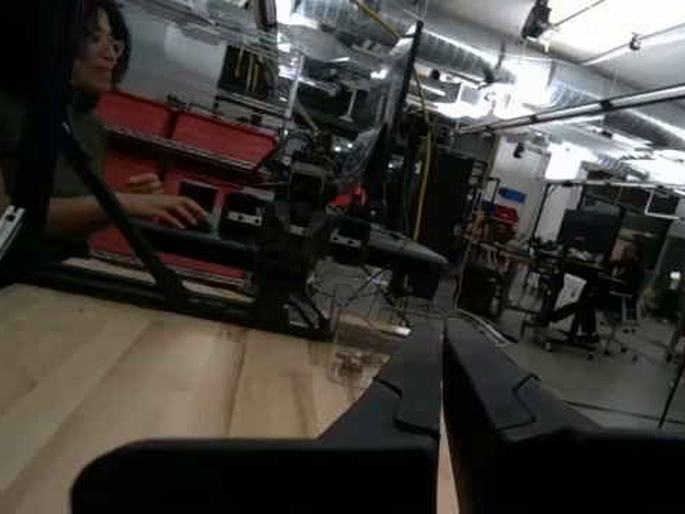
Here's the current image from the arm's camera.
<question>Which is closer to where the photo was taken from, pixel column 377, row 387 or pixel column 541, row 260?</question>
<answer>pixel column 377, row 387</answer>
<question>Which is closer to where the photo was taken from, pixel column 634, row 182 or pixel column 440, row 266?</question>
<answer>pixel column 440, row 266</answer>
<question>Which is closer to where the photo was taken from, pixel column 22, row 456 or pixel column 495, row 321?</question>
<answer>pixel column 22, row 456</answer>
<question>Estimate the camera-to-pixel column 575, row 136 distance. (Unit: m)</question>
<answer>5.11</answer>
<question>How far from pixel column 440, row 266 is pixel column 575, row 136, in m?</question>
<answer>4.85</answer>
